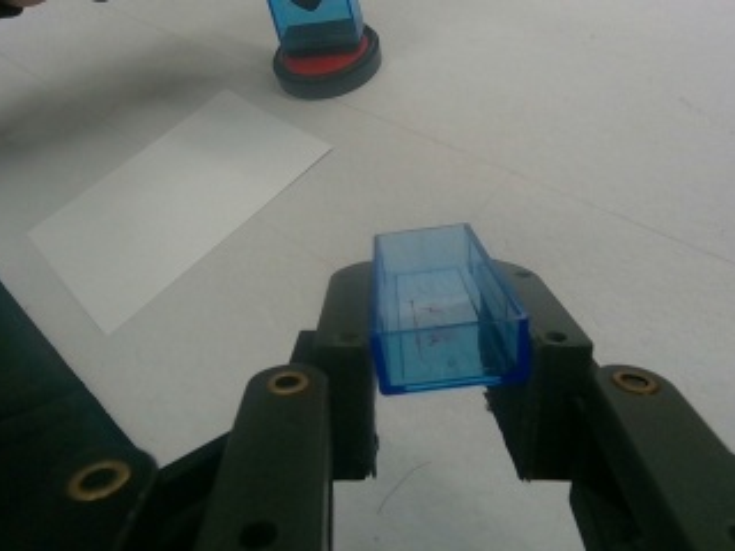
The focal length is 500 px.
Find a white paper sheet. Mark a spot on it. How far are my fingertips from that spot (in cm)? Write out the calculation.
Where the fingertips would meet: at (424, 303), depth ≈ 11.2 cm
White paper sheet: at (141, 226), depth ≈ 26.7 cm
Ahead = object depth - fingertip depth = 26.7 - 11.2 = 15.5 cm
Right of the fingertips ≈ -14.0 cm
Down from the fingertips ≈ -3.3 cm
Straight-line distance = √(ahead² + right² + down²) = √(15.5² + (-14.0)² + (-3.3)²) = 21.1 cm
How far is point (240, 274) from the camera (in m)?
0.237
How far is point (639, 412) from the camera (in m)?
0.065
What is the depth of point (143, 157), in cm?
30.2
